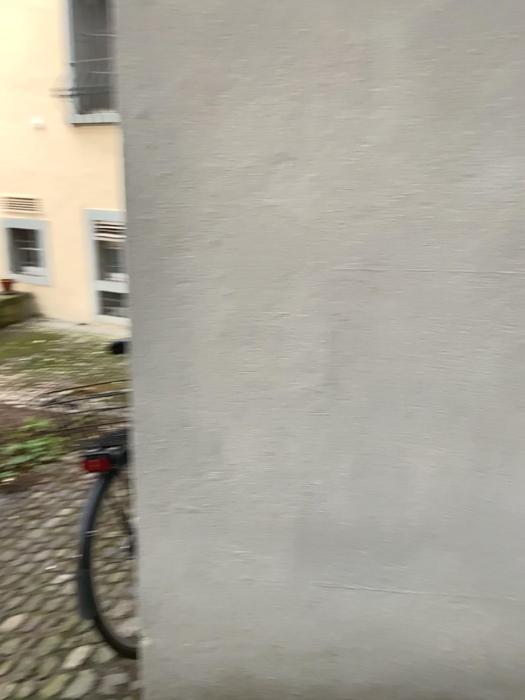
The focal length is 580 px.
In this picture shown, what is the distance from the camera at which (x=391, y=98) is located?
1.22 m

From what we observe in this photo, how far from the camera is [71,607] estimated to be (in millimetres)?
2248

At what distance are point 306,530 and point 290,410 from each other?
0.34m

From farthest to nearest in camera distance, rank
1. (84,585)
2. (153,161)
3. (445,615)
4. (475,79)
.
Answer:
1. (84,585)
2. (445,615)
3. (153,161)
4. (475,79)

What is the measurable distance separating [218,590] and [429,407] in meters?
0.77

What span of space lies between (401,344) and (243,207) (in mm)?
483

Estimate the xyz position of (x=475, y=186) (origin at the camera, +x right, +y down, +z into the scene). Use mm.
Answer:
(458, -334, 1247)

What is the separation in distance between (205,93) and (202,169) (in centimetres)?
16

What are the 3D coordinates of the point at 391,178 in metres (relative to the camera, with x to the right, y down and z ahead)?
(0.28, -0.36, 1.26)

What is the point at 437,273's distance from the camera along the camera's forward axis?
131 centimetres

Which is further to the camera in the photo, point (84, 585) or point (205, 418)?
point (84, 585)

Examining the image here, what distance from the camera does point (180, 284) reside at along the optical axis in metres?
1.39

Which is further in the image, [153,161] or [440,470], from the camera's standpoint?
[440,470]

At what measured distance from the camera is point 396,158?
1.25m

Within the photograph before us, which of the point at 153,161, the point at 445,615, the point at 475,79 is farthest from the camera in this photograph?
the point at 445,615

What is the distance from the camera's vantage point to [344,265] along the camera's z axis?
1328 mm

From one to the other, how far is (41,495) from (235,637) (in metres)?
2.07

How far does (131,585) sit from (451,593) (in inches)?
53.5

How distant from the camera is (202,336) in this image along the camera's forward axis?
142 cm

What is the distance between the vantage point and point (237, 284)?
1372 millimetres

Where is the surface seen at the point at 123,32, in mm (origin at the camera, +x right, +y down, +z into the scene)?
(-312, -698, 1316)

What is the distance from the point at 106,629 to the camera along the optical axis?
199 cm

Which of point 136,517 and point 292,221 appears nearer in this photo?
point 292,221
